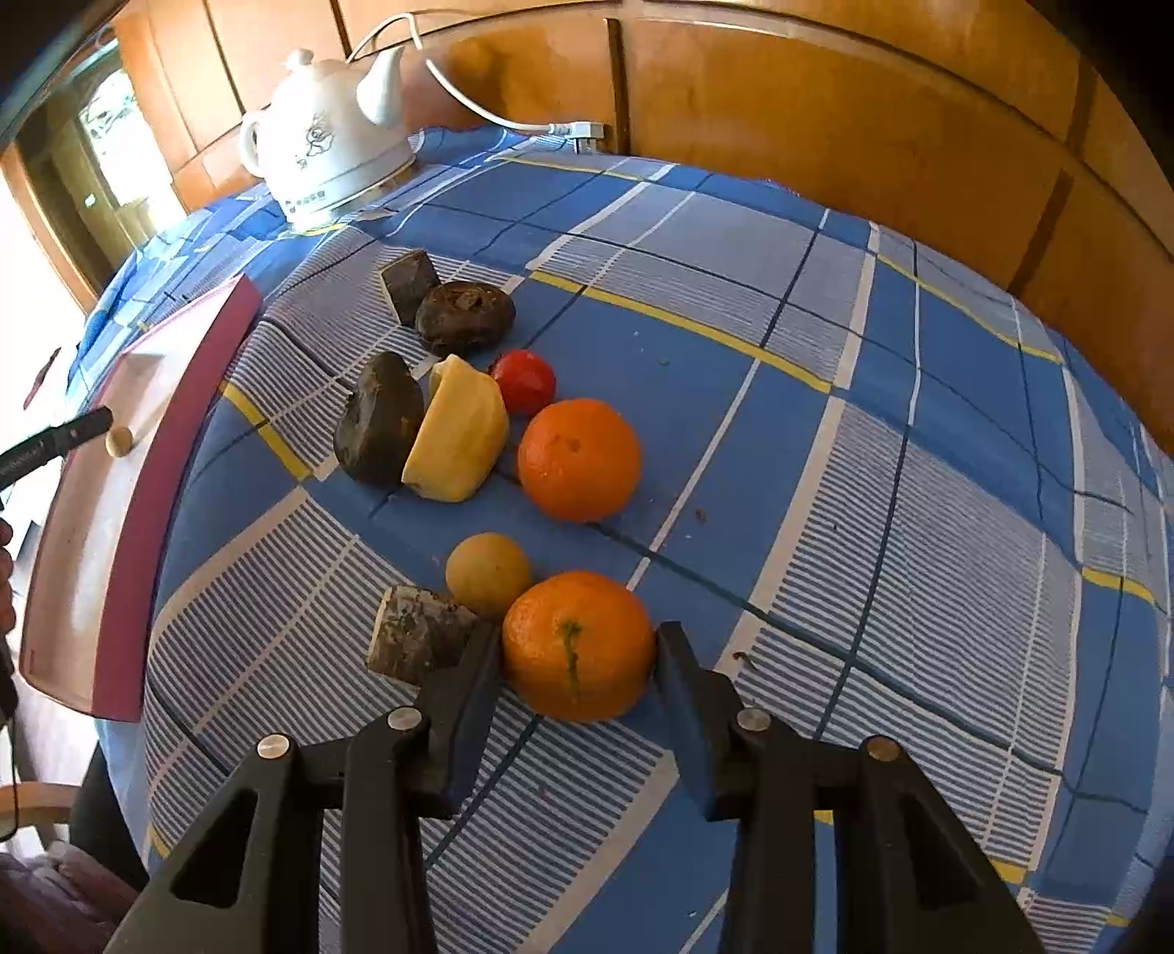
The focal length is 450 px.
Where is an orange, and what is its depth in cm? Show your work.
Location: (577, 637)
Edge pixels: (502, 646), (654, 646)
Size in the image = 654 - 502 = 152 px
Physical size ≈ 3.8 cm
Depth = focal length * physical size / size in the image = 450 * 3.8 / 152 = 11.2 cm
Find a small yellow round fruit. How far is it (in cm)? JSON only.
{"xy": [486, 571], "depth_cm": 12.7}
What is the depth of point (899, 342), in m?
0.18
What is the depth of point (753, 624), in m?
0.13
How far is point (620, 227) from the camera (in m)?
0.24
